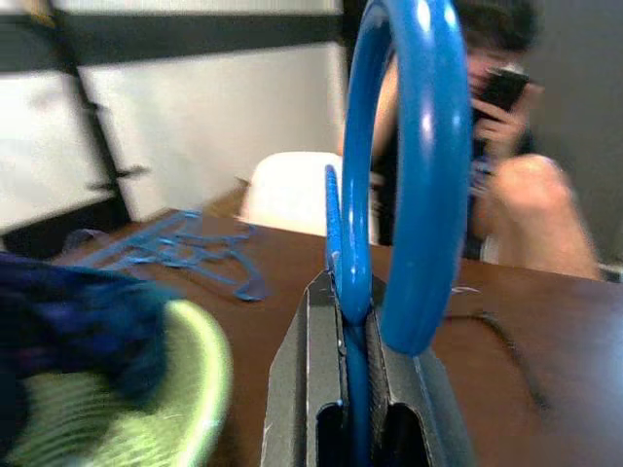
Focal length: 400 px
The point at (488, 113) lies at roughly 0.78 m from the camera.
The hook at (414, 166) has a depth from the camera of 0.05 m.
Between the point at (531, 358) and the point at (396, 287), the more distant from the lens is the point at (531, 358).
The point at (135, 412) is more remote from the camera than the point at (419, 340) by 0.30 m.
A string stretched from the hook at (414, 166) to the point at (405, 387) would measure 0.04 m.
